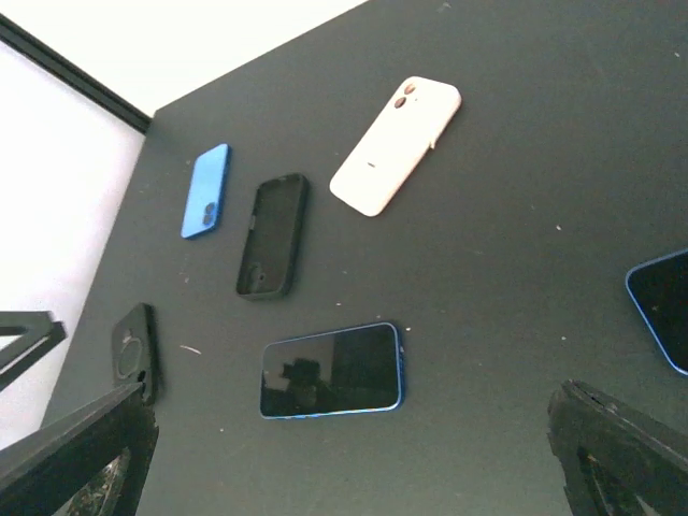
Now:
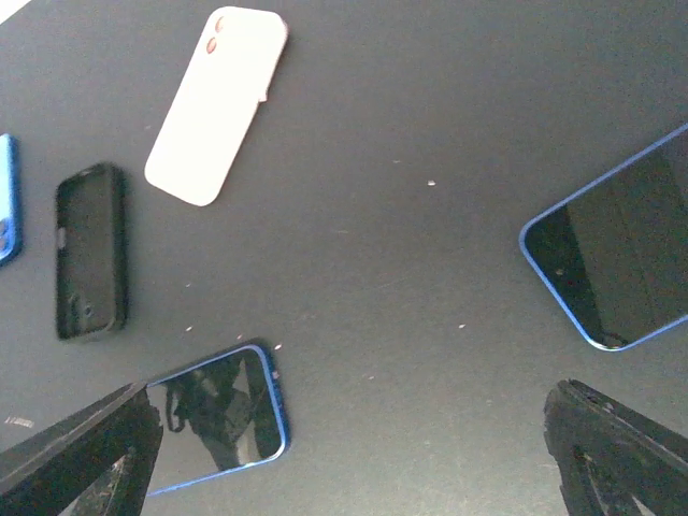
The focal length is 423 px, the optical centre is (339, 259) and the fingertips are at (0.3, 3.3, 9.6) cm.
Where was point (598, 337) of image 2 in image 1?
[682, 364]
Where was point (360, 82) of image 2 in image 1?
[514, 144]
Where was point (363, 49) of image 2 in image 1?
[522, 120]
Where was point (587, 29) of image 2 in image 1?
out of view
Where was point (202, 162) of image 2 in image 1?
[376, 185]
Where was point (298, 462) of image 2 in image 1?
[406, 417]
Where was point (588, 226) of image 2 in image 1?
out of view
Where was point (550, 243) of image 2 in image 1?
[652, 285]
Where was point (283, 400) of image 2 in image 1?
[404, 368]
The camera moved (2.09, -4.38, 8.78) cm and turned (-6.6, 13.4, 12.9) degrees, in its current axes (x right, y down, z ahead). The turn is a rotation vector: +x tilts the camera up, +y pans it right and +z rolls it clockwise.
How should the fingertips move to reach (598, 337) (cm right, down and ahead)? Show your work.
Match in image 1: (682, 364)
Lens distortion: small
Corrected for the turn = (682, 364) rotated by (6.6, -13.4, -12.9) degrees = (547, 246)
Disparity in y = 246 − 337 = -91 px
Pixels from centre = 246 − 259 = -13 px
Depth = (focal length × move down − pixels from centre × move ahead) / disparity = (423 × (-4.38) − (-13) × 8.78) / (-91) = (-1852.74 − (-114.14)) / (-91) = -1738.6 / (-91) = 19.1 cm
Right of the camera = (x − centre x) × depth / focal length = (598 − 339) × 19.1 / 423 = 11.7 cm
Down from the camera = (y − centre y) × depth / focal length = (337 − 259) × 19.1 / 423 = 3.5 cm
From the fingertips = (right, down, depth) − fingertips = (11.7, 3.5, 19.1) − (0.3, 3.3, 9.6) = (11.4, 0.2, 9.5) cm
If I closed now, would that point be between the fingertips? no
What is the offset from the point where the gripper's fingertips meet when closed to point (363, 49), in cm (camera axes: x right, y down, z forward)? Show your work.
Match in image 1: (522, 120)
Lens distortion: small, but the parallax is too slight for a reliable depth
Depth ≈ 28.2 cm
Right of the camera = (x − centre x) × depth / focal length = (363 − 339) × 28.2 / 423 = 1.6 cm
Down from the camera = (y − centre y) × depth / focal length = (49 − 259) × 28.2 / 423 = -14.0 cm
From the fingertips = (right, down, depth) − fingertips = (1.6, -14.0, 28.2) − (0.3, 3.3, 9.6) = (1.3, -17.3, 18.6) cm
If I closed now, would that point be between the fingertips? no
